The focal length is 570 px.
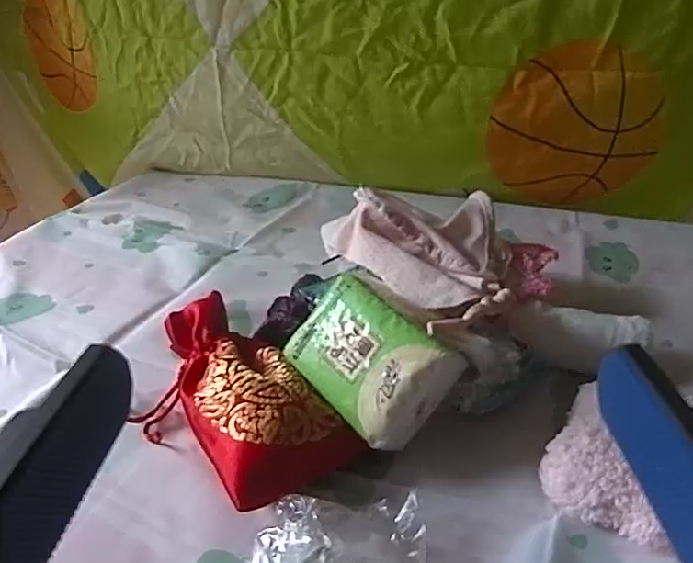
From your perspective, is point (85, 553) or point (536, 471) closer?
point (85, 553)

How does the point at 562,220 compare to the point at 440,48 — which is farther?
the point at 562,220

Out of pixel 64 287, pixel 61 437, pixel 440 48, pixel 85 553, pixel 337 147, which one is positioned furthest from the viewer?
pixel 337 147

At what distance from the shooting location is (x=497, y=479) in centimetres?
22.1

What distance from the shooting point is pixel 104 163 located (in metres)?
0.632

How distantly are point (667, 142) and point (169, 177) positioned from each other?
1.618 ft

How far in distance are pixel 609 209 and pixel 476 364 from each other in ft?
0.951

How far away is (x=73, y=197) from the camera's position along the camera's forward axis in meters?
0.691

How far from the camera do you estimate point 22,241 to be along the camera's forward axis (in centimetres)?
43.4

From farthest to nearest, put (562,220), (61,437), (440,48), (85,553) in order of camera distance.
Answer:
(562,220)
(440,48)
(85,553)
(61,437)

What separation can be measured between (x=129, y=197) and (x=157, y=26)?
17.2 centimetres

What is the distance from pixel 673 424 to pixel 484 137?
38.6 centimetres

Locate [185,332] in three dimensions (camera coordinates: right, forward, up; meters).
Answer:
(-0.081, 0.275, -0.027)

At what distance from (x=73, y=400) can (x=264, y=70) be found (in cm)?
43.5

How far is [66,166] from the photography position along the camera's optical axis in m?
0.673

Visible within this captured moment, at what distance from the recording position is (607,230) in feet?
1.420

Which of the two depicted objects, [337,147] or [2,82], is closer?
[337,147]

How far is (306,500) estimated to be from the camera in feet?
0.650

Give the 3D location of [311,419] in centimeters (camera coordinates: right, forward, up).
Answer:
(-1.4, 22.3, -5.6)

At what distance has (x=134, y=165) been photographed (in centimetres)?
61.0

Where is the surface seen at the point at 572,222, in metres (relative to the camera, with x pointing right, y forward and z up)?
(0.191, 0.449, 0.046)

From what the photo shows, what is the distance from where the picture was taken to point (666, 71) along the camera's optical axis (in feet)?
1.158

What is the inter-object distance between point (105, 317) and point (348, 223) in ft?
0.550
